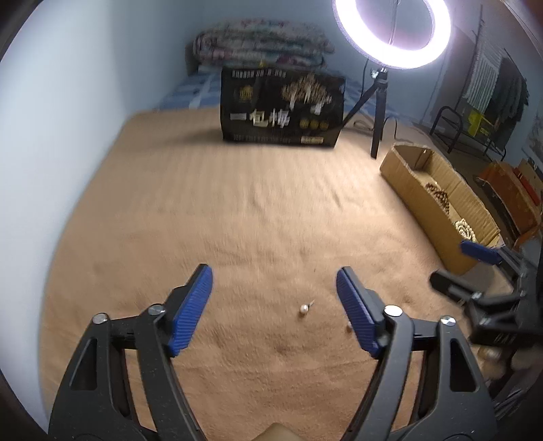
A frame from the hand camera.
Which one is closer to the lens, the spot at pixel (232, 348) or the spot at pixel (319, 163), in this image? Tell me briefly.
The spot at pixel (232, 348).

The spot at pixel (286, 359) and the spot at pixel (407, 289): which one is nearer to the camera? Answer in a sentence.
The spot at pixel (286, 359) is nearer the lens.

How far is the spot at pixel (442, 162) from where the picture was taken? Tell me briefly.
Looks like 13.6 inches.

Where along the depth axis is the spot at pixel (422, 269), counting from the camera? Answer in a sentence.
I'd estimate 9.3 inches.

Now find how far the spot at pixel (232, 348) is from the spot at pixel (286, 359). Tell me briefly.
Roughly 2.1 inches.

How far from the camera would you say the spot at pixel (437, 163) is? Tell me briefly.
14.1 inches or so.

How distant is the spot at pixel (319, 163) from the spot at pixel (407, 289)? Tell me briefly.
Around 10.2 inches.

